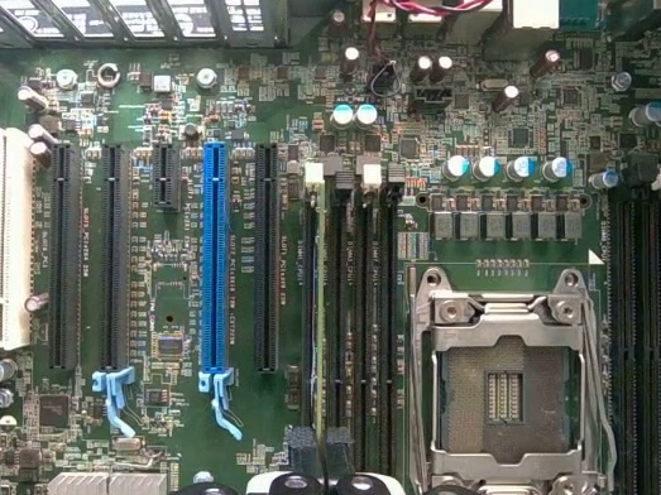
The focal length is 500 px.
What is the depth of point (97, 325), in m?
0.203
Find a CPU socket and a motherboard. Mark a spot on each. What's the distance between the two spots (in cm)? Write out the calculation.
CPU socket: at (509, 422), depth ≈ 19.8 cm
Motherboard: at (228, 232), depth ≈ 20.3 cm
Offset across the image ≈ 13.6 cm
Depth offset = 20.3 − 19.8 = 0.5 cm
Total distance = √(offset across the image² + depth offset²) = √(13.6² + 0.5²) = 13.6 cm
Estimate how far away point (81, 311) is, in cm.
20.3
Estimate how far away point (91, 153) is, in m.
0.205
